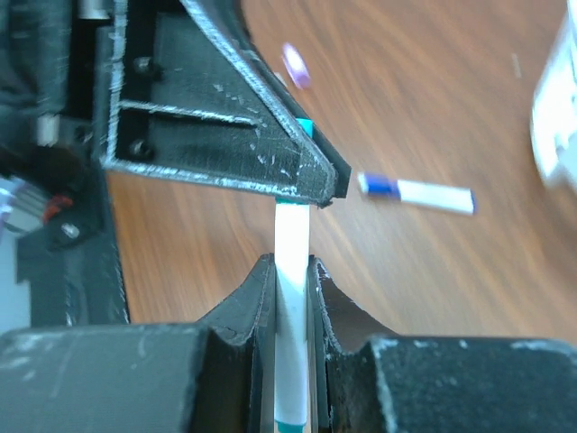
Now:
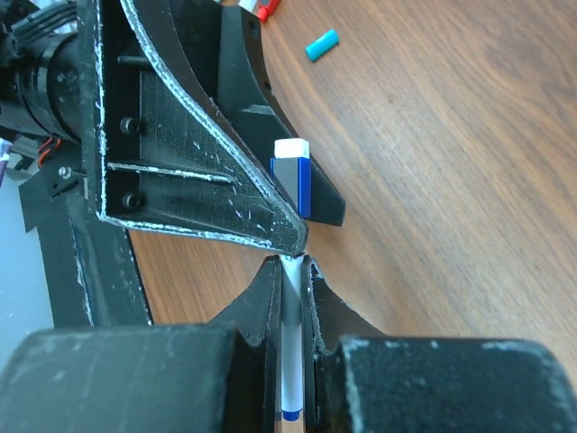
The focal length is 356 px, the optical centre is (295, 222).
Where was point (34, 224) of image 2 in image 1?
[27, 276]
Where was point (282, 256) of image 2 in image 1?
moved
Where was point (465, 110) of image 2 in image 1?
[433, 221]
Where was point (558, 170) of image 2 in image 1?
[502, 277]
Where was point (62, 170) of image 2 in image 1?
[65, 226]
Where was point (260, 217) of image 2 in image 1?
moved
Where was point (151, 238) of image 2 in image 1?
[148, 302]
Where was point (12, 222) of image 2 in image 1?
[1, 272]
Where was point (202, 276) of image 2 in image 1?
hidden
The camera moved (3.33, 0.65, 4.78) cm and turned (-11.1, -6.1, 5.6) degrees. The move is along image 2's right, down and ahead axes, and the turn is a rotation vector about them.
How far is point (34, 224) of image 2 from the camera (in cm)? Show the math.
Same point in image 1: (27, 276)
Lens distortion: small
Corrected for the turn = (27, 276) rotated by (11.1, 6.1, -5.6) degrees = (88, 227)
Parallax in x = 88 − 34 = 54 px
Pixels from centre = 88 − 295 = -207 px
Depth = (focal length × move right − pixels from centre × move ahead) / parallax = (356 × 3.33 − (-207) × 4.78) / 54 = (1185.48 − (-989.46)) / 54 = 2174.94 / 54 = 40.3 cm
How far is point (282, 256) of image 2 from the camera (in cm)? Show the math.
Same point in image 1: it moved, so can't triangulate
Depth by eye ≈ 13.1 cm
